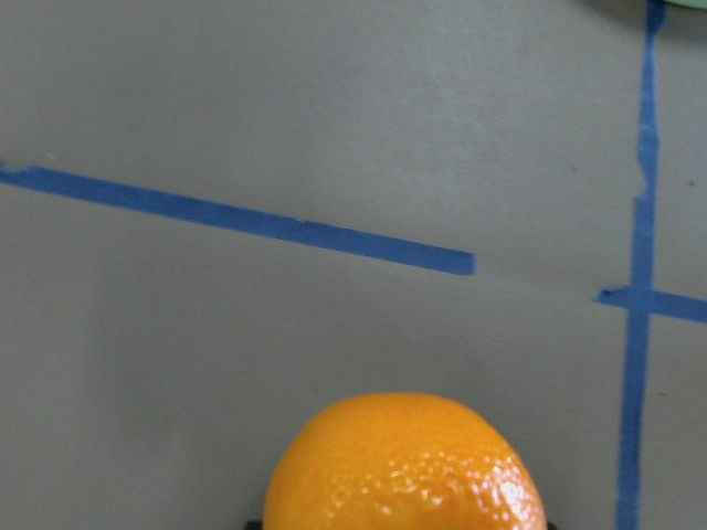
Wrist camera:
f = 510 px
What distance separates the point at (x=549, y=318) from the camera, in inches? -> The depth is 8.2 inches.
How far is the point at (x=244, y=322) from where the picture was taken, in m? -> Somewhere near 0.195 metres.
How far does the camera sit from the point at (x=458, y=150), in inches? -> Roughly 8.5 inches from the viewpoint.
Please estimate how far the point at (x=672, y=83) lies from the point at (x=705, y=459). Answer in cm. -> Around 16.4 centimetres.
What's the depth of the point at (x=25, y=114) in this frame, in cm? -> Looks like 20.1 centimetres.
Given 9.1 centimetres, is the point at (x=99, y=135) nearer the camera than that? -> No
